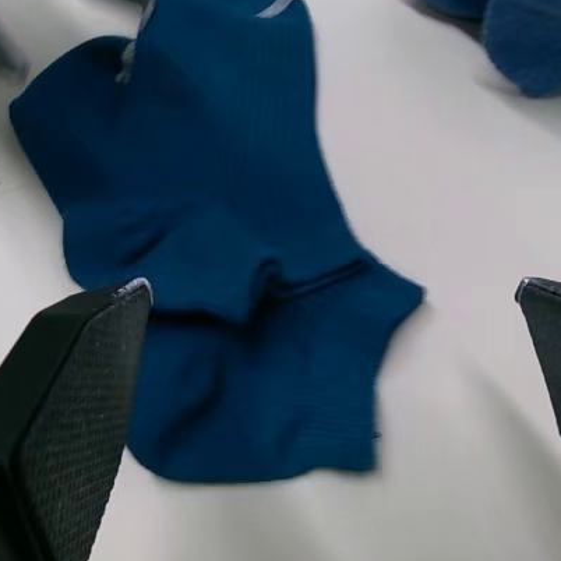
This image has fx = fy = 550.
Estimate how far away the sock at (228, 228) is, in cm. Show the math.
True size: about 9.1 cm
Edges: (80, 282), (332, 191)
Size in the image = sqrt((332 - 80)^2 + (282 - 191)^2) = 268 px
Depth = focal length * true size / size in the image = 550 * 9.1 / 268 = 18.7 cm
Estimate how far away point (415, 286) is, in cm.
17.5
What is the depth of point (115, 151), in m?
0.208
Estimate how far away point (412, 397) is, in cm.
15.4
